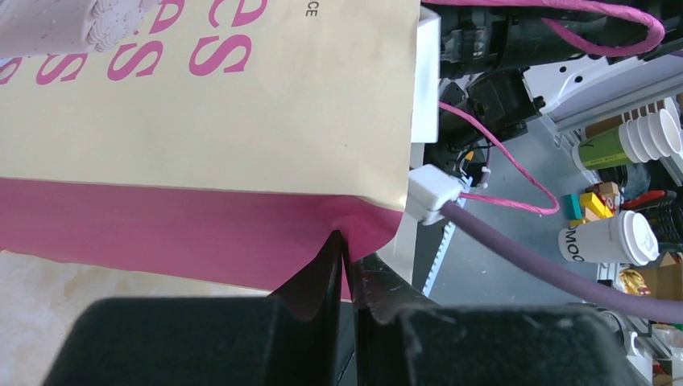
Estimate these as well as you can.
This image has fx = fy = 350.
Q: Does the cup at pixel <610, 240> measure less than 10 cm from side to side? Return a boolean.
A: True
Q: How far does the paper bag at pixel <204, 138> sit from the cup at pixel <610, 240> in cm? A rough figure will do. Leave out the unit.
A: 67
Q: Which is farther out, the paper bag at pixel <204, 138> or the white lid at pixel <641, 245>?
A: white lid
